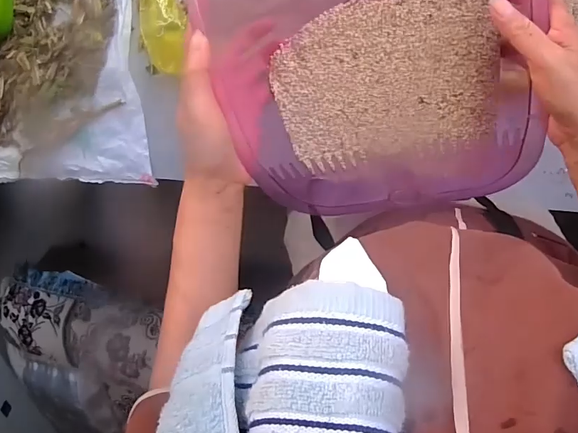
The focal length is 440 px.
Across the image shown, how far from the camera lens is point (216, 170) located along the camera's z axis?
1.044 feet

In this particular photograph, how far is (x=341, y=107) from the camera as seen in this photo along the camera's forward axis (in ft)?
1.174

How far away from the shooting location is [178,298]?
13.39 inches

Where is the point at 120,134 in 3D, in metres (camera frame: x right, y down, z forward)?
(-0.228, -0.103, 0.544)

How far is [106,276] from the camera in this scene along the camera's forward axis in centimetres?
135.7

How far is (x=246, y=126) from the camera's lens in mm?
350

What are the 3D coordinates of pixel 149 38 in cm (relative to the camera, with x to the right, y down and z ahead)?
(-16.5, -19.2, 44.5)

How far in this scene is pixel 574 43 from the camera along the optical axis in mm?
215

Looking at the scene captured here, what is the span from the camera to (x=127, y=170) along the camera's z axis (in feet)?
1.911

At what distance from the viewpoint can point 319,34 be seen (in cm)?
33.3

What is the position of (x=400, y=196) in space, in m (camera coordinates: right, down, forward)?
(0.093, -0.017, 0.359)

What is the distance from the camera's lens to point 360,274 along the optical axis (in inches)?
8.59
